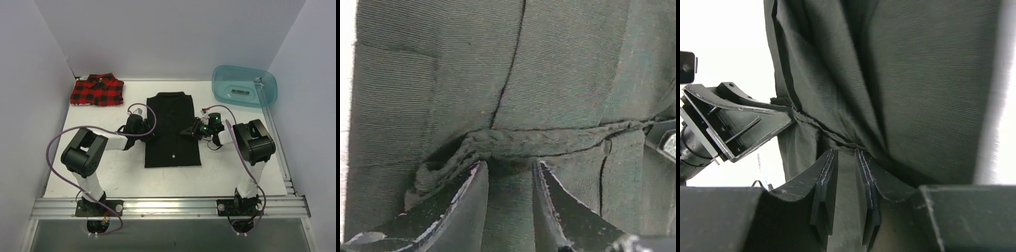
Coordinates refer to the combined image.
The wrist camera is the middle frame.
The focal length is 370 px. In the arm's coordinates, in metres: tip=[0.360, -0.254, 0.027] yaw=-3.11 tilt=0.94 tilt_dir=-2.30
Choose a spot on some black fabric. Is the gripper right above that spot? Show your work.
Black fabric: pixel (596, 12)
Spot straight below the gripper: (508, 169)
Offset right in the picture ~ 0.044 m
Offset up in the picture ~ 0.063 m
Picture right, in the arm's axes = (cos(yaw), sin(yaw)) = (cos(-3.11), sin(-3.11)) = (-1.000, -0.032)
Picture up, in the arm's axes = (-sin(yaw), cos(yaw)) = (0.032, -1.000)
Move = offset right * picture right + offset up * picture up = 0.044 * (-1.000, -0.032) + 0.063 * (0.032, -1.000) = (-0.042, -0.064) m
New position = tip + move = (0.360, -0.254) + (-0.042, -0.064) = (0.318, -0.318) m
Length of the move = sqrt((-0.042)**2 + (-0.064)**2) = 0.077 m
Lined up (within 0.02 m)? 0.077 >= 0.02, so no
